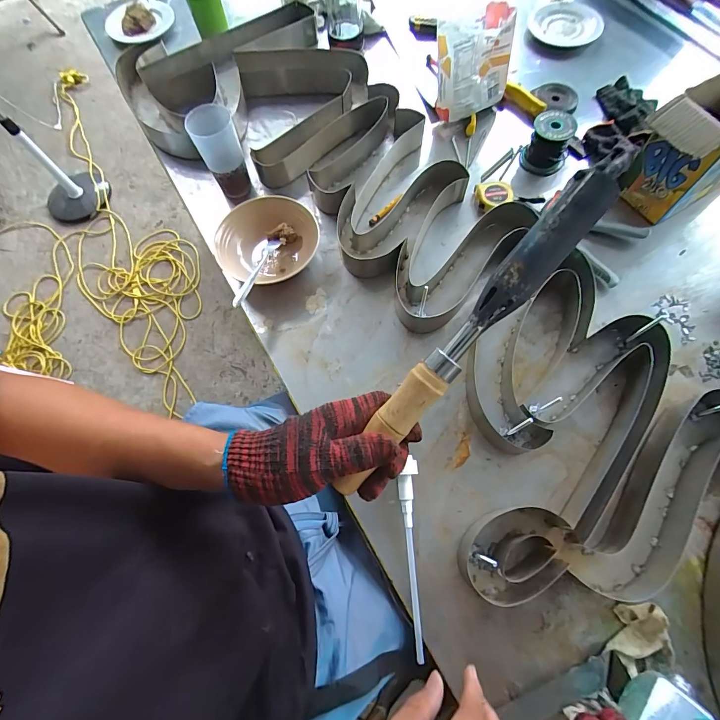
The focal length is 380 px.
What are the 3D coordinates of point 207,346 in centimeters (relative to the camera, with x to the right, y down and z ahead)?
(-57.4, -4.9, 143.7)

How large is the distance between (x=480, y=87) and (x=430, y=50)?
0.26 metres

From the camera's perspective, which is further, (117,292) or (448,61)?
(117,292)

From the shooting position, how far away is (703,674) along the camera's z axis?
1.422 feet

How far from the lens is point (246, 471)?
0.931 ft

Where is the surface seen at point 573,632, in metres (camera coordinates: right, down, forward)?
(0.252, 0.322, 0.451)

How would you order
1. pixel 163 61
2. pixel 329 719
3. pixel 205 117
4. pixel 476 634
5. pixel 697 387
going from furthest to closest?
pixel 163 61 > pixel 205 117 > pixel 697 387 > pixel 476 634 > pixel 329 719

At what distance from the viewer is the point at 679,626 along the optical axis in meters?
0.45

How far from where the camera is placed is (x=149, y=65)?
0.76 m

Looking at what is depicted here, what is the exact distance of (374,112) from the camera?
2.381ft

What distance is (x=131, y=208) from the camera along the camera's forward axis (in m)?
1.67

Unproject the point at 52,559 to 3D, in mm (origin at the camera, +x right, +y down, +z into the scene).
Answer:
(-183, 119, 227)

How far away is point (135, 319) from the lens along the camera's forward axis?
1.48m

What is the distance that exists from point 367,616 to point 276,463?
30.3 cm

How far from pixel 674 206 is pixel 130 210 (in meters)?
1.88

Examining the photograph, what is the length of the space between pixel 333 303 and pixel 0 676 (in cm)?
51.5

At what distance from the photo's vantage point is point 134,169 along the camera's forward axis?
1702 mm

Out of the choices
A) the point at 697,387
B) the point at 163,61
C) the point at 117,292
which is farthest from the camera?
the point at 117,292

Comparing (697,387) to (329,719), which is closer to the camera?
(329,719)

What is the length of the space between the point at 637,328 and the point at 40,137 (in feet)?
7.95

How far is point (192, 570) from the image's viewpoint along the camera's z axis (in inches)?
12.16

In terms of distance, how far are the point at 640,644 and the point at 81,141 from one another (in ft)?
8.22
